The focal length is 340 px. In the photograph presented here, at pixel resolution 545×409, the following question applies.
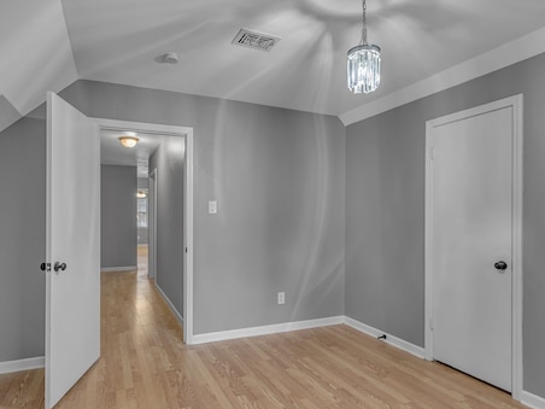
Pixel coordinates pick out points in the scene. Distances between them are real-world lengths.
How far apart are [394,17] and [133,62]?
182 centimetres

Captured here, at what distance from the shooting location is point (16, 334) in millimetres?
2517

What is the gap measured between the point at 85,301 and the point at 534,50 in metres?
3.60

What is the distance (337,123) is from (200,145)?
64.5 inches

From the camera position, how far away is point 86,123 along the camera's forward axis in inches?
104

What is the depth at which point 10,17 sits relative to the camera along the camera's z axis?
157cm

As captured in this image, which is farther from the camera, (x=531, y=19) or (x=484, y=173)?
(x=484, y=173)

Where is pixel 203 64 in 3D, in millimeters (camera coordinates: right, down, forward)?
(-544, -1078, 2647)

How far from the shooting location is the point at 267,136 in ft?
12.0

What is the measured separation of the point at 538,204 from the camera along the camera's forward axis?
241 centimetres

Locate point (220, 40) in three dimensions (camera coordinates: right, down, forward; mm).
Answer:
(-359, -1093, 2303)

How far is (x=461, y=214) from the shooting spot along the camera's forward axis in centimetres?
288

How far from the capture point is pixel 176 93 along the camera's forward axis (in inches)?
126

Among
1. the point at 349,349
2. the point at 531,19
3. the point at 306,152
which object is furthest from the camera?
the point at 306,152

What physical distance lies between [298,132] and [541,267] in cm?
237

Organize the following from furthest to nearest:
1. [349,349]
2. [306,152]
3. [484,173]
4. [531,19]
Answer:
[306,152]
[349,349]
[484,173]
[531,19]

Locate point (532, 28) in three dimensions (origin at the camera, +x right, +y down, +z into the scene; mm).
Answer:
(1589, -1084, 2315)

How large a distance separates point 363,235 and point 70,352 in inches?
115

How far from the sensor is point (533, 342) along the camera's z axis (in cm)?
240

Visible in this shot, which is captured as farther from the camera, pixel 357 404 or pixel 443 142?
pixel 443 142

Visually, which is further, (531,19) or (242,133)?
(242,133)

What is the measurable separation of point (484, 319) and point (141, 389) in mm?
2558

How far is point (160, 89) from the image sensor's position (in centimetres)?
312
